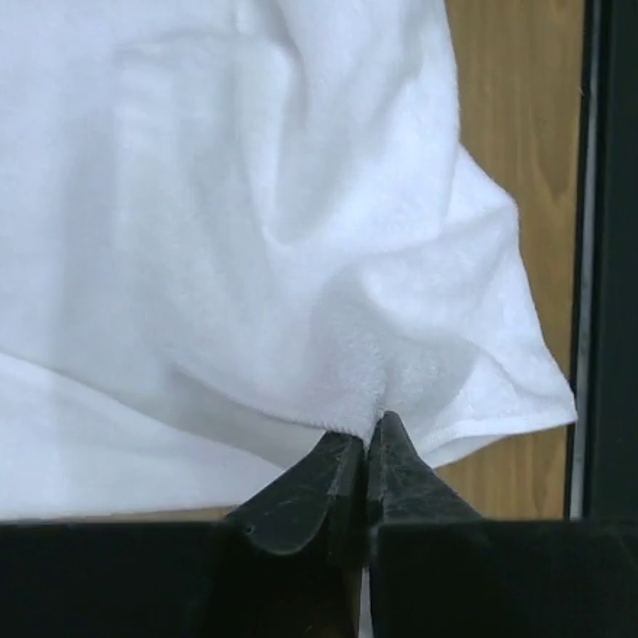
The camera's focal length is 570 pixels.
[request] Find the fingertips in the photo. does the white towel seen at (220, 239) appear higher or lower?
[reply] higher
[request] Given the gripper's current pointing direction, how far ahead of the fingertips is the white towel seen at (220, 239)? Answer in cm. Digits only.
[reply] 12.2
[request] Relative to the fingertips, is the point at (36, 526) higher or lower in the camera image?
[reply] lower
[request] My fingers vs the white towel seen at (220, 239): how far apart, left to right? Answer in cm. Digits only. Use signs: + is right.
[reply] -7.2
